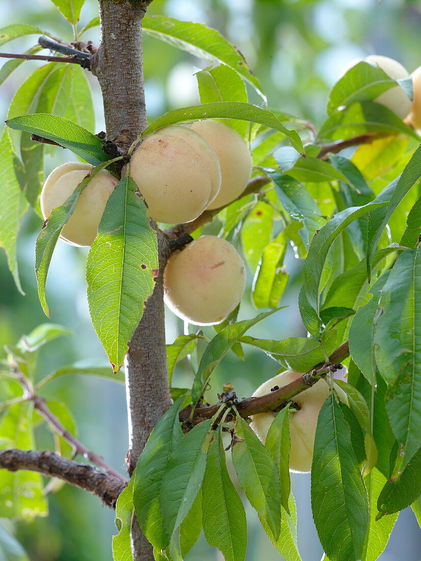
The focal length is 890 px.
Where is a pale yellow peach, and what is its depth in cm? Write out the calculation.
Position in the image: (296, 418)
Opposite edges: (296, 372), (297, 471)
Apparent span = √((297 − 296)² + (471 − 372)²) = 99 px
Actual span ≈ 6.4 cm
Depth = focal length × actual span / apparent span = 890 × 6.4 / 99 = 57.5 cm
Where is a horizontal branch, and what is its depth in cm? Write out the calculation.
Position in the image: (273, 397)
Opposite edges: (185, 425), (348, 354)
Apparent span = √((348 − 185)² + (425 − 354)²) = 178 px
Actual span ≈ 11.2 cm
Depth = focal length × actual span / apparent span = 890 × 11.2 / 178 = 56.0 cm
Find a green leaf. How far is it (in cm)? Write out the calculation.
Position in the image: (122, 270)
Opposite edges: (115, 371), (128, 177)
Apparent span = √((128 − 115)² + (371 − 177)²) = 194 px
Actual span ≈ 11.2 cm
Depth = focal length × actual span / apparent span = 890 × 11.2 / 194 = 51.4 cm
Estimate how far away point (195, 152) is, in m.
0.56
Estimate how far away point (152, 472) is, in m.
0.54
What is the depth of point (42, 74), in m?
0.70
